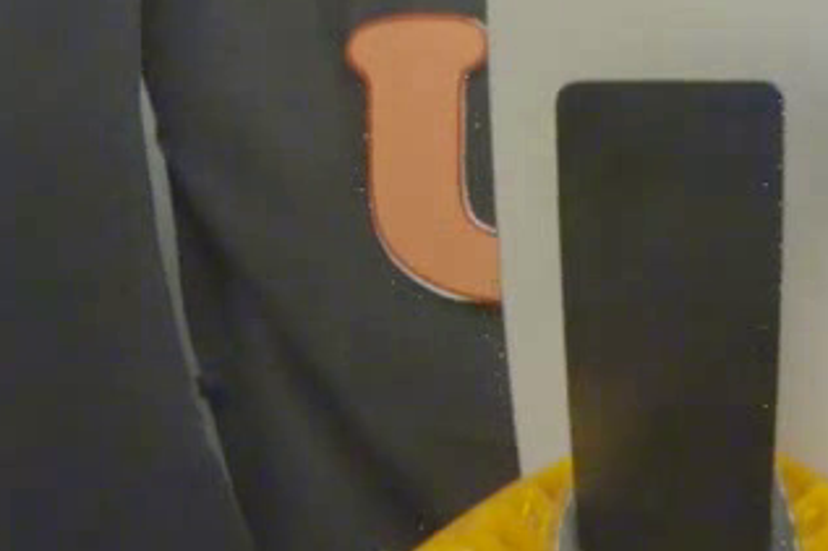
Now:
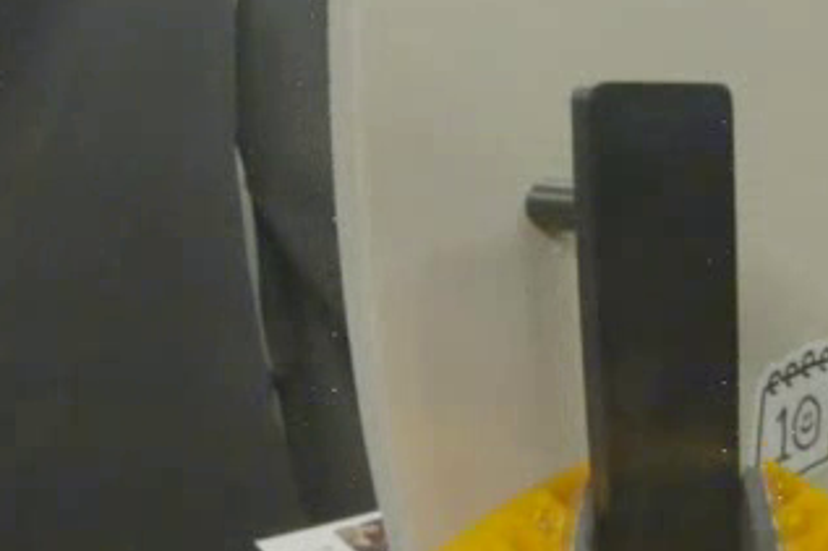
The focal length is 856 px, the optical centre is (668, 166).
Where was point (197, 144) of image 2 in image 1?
[95, 65]
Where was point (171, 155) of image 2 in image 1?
[65, 78]
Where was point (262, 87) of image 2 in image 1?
out of view
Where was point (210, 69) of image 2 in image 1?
out of view
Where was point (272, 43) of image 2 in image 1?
out of view
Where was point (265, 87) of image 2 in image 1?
out of view
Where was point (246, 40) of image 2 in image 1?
out of view
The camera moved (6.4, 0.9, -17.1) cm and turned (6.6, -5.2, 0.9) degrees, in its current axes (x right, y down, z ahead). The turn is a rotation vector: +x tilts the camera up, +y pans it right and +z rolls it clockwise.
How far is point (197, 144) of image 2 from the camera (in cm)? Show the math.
Match in image 1: (95, 65)
Lens distortion: too large to triangulate
Depth ≈ 114.5 cm
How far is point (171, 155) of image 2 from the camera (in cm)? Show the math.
Match in image 1: (65, 78)
Lens distortion: too large to triangulate
Depth ≈ 110.8 cm
